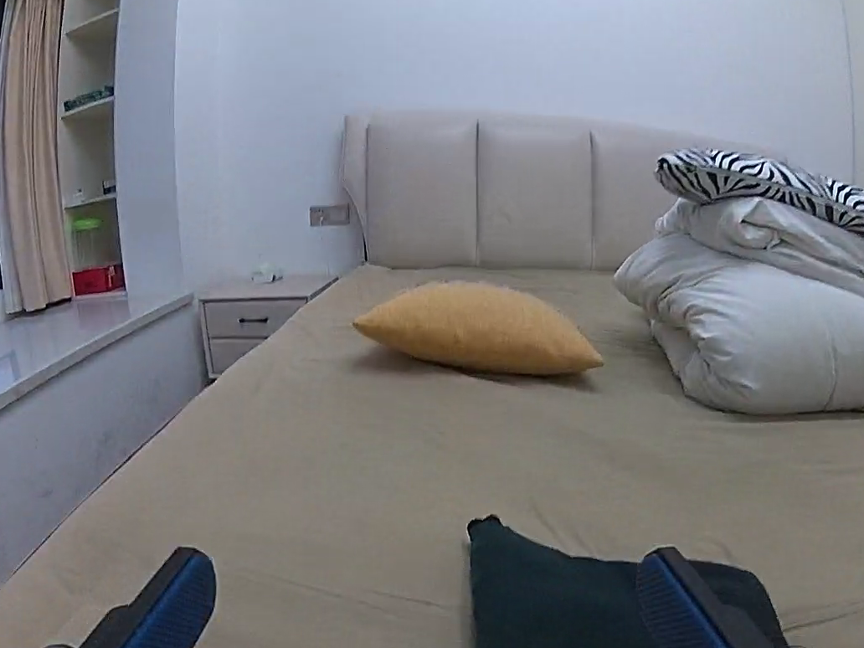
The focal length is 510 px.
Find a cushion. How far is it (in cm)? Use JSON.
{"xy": [462, 324], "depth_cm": 84.3}
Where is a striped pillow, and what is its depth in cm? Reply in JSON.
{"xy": [704, 177], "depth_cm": 70.2}
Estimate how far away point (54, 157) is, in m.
1.936
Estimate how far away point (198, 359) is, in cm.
213.9
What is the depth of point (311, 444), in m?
0.645
